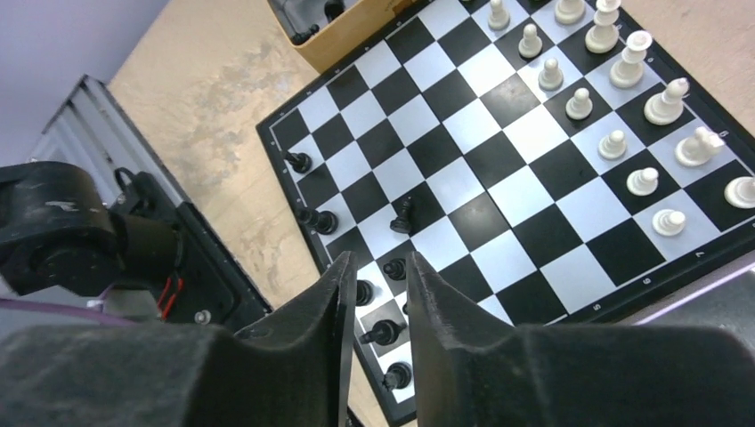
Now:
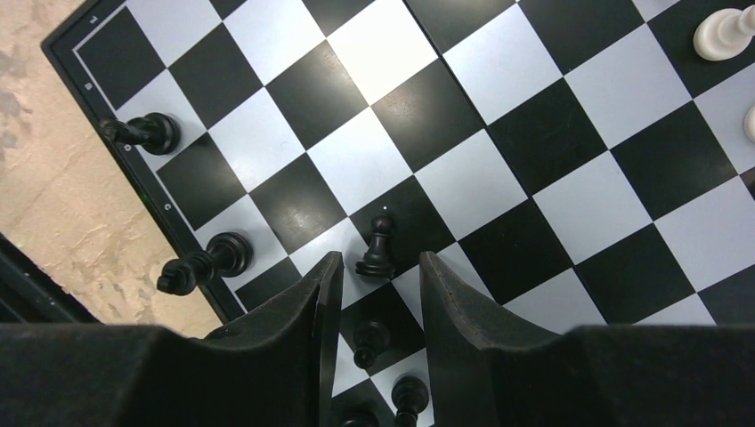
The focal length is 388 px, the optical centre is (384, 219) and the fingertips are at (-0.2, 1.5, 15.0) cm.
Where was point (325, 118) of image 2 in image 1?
[383, 153]
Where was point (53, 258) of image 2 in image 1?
[231, 236]
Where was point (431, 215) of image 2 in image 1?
[433, 201]
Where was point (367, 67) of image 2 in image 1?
[405, 129]
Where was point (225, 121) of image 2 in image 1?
[334, 157]
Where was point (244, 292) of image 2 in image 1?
[330, 246]
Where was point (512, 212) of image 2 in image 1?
[477, 198]
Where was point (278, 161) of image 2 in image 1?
[357, 175]
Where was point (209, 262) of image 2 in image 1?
[314, 227]
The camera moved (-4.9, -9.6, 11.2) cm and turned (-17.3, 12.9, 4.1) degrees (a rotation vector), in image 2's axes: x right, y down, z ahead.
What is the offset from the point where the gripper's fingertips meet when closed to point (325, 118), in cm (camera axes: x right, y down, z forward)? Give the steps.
Same point in image 1: (383, 153)
Lens distortion: small
Without the rotation = (383, 153) rotated by (17.3, -12.9, -4.1) degrees = (278, 21)
Disparity in y = 21 − 118 = -97 px
Pixels from centre = 21 − 219 = -198 px
Depth = (focal length × move down − pixels from centre × move ahead) / disparity = (388 × (-9.6) − (-198) × 11.2) / (-97) = (-3724.8 − (-2217.6)) / (-97) = -1507.2 / (-97) = 15.5 cm
Right of the camera = (x − centre x) × depth / focal length = (325 − 384) × 15.5 / 388 = -2.4 cm
Down from the camera = (y − centre y) × depth / focal length = (118 − 219) × 15.5 / 388 = -4.0 cm
Offset = (right, down, depth) − fingertips = (-2.4, -4.0, 15.5) − (-0.2, 1.5, 15.0) = (-2.2, -5.5, 0.5) cm
Between the fingers? no
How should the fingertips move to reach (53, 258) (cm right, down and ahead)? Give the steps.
Same point in image 1: (231, 236)
Lens distortion: small
Without the rotation = (231, 236) rotated by (17.3, -12.9, -4.1) degrees = (108, 127)
Disparity in y = 127 − 258 = -131 px
Pixels from centre = 127 − 219 = -92 px
Depth = (focal length × move down − pixels from centre × move ahead) / disparity = (388 × (-9.6) − (-92) × 11.2) / (-131) = (-3724.8 − (-1030.4)) / (-131) = -2694.4 / (-131) = 20.6 cm
Right of the camera ≈ -17.9 cm
Down from the camera ≈ 2.1 cm
Offset = (right, down, depth) − fingertips = (-17.9, 2.1, 20.6) − (-0.2, 1.5, 15.0) = (-17.7, 0.6, 5.6) cm
Between the fingers? no
